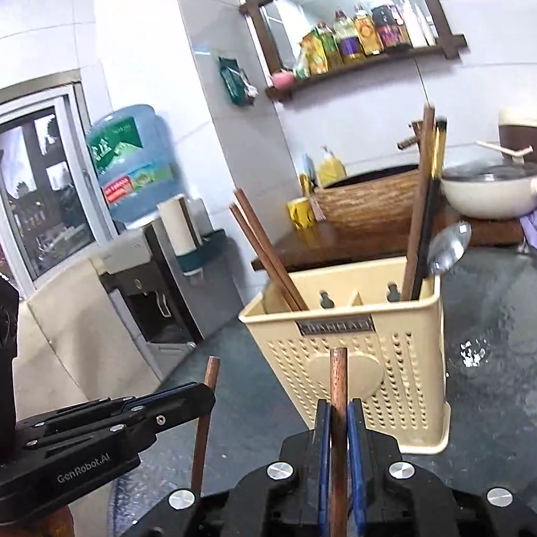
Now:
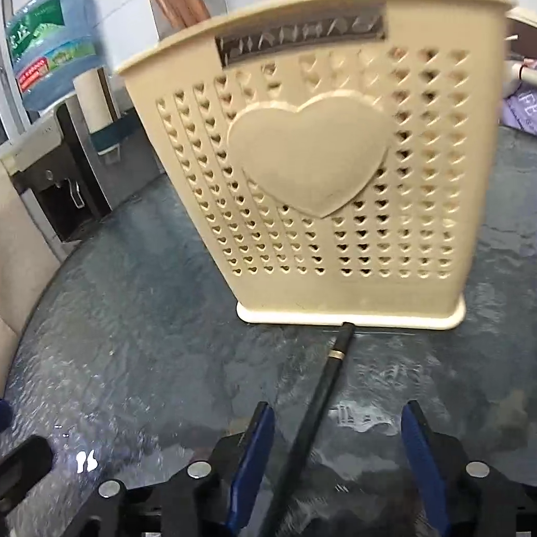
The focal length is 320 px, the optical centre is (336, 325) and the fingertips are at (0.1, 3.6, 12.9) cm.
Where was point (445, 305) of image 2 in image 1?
[432, 440]
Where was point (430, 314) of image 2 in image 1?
[425, 445]
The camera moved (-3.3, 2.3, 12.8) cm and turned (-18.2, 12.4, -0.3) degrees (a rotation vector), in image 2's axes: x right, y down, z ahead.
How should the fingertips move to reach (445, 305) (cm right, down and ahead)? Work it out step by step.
Same point in image 1: (432, 440)
Lens distortion: noticeable, but triangulation still works here
Without the rotation = (432, 440) rotated by (18.2, -12.4, 0.3) degrees = (356, 331)
Shift in x = 356 - 445 = -89 px
Pixels from centre = 356 - 336 = 20 px
Depth = (focal length * move right - pixels from centre * move ahead) / shift = (320 * (-3.3) - 20 * 12.8) / (-89) = (-1056 - 256) / (-89) = -1312 / (-89) = 14.7 cm
Right of the camera ~ 5.3 cm
Down from the camera ~ -1.0 cm
Offset = (right, down, depth) - fingertips = (5.3, -1.0, 14.7) - (0.1, 3.6, 12.9) = (5.2, -4.6, 1.8) cm
Would closing now pinch that exact spot? no
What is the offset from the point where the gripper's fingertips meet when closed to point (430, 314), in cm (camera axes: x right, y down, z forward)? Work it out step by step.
Same point in image 1: (425, 445)
Lens distortion: noticeable, but triangulation still works here
Without the rotation = (425, 445) rotated by (18.2, -12.4, 0.3) degrees = (350, 336)
Shift in x = 350 - 430 = -80 px
Pixels from centre = 350 - 336 = 14 px
Depth = (focal length * move right - pixels from centre * move ahead) / shift = (320 * (-3.3) - 14 * 12.8) / (-80) = (-1056 - 179.2) / (-80) = -1235.2 / (-80) = 15.4 cm
Right of the camera ~ 4.7 cm
Down from the camera ~ -0.6 cm
Offset = (right, down, depth) - fingertips = (4.7, -0.6, 15.4) - (0.1, 3.6, 12.9) = (4.6, -4.2, 2.5) cm
Would closing now pinch that exact spot? no
